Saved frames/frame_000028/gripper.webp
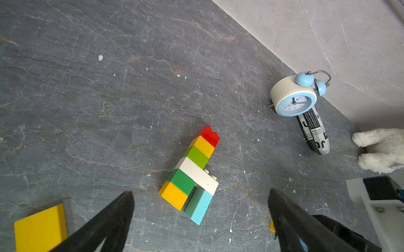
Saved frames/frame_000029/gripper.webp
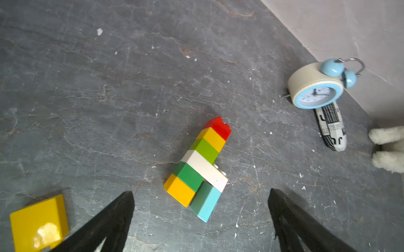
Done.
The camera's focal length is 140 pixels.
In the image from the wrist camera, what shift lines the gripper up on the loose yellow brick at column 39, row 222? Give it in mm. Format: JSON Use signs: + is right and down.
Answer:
{"right_mm": -153, "down_mm": 53}
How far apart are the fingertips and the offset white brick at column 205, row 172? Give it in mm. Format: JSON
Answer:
{"estimate_mm": 95}
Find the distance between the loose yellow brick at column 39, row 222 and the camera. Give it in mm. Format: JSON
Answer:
{"estimate_mm": 133}
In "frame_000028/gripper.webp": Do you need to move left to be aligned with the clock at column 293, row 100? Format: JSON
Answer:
{"estimate": false}
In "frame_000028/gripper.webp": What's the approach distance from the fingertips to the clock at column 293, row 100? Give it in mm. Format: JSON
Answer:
{"estimate_mm": 241}
